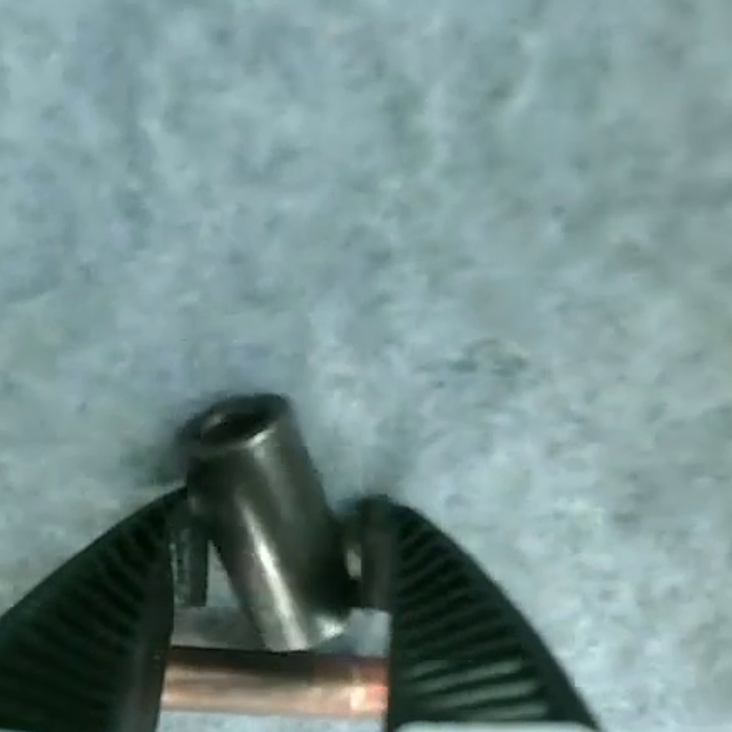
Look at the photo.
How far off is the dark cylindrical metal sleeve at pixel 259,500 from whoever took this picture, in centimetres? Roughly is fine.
about 10 cm
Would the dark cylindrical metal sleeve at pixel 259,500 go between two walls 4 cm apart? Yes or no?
yes
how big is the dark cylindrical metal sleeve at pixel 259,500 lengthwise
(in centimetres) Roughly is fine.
about 4 cm
